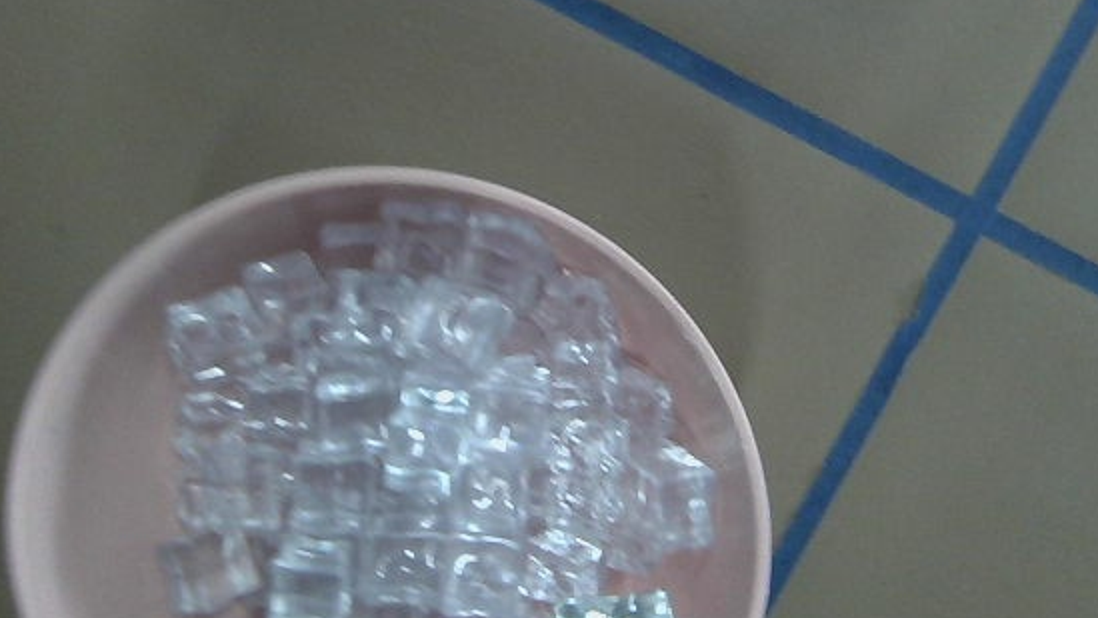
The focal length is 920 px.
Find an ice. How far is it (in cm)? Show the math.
Position in the image: (211, 573)
Opposite edges: (170, 584), (251, 562)
Span in the image = sqrt((251 - 170)^2 + (584 - 562)^2) = 84 px
Physical span: about 2.6 cm
Depth = focal length * physical span / span in the image = 920 * 2.6 / 84 = 28.5 cm
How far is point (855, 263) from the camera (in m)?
0.336
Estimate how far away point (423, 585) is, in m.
0.289
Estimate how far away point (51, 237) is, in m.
0.333
